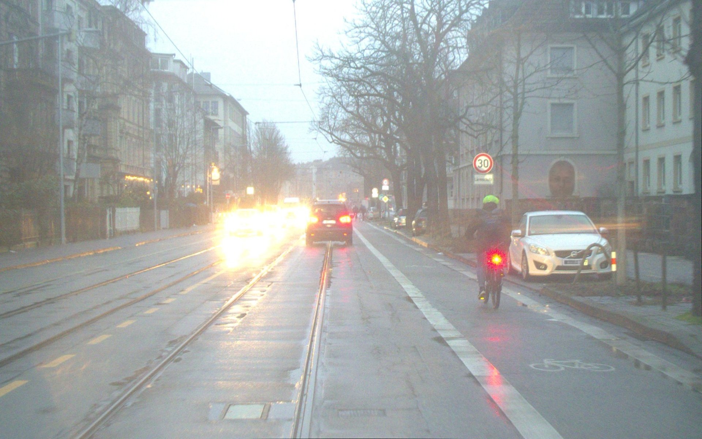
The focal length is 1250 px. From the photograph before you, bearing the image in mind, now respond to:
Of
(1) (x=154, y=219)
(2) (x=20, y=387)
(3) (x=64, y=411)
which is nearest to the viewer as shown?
(3) (x=64, y=411)

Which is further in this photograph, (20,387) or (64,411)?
(20,387)

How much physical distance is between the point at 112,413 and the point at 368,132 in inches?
1089

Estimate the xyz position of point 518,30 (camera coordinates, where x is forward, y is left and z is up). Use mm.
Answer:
(36590, -4969, 5357)

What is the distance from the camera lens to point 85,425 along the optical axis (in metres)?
9.34

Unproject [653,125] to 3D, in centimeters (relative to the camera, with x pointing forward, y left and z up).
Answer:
(6026, -1466, 429)

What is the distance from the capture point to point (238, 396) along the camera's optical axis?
10.6 metres

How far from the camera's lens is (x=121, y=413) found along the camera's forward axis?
9.81 m

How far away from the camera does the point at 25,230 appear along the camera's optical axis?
143 ft

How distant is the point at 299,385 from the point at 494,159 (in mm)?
26337

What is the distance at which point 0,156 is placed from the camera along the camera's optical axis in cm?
5706

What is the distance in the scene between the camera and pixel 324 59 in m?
57.2

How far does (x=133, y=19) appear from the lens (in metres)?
67.6

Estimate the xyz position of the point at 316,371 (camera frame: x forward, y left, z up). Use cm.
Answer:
(1204, 31, -150)

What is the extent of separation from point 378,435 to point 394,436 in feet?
0.36

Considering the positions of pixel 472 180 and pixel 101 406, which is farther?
pixel 472 180

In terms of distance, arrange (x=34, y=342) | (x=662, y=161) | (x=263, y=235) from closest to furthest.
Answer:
(x=34, y=342), (x=662, y=161), (x=263, y=235)

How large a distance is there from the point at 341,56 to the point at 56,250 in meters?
16.5

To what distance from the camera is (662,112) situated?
58.4 meters

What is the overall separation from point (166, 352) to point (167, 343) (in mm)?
973

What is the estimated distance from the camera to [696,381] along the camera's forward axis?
11437 mm

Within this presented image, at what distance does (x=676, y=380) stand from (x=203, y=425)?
4.79 metres

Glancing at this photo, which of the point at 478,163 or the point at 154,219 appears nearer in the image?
the point at 478,163
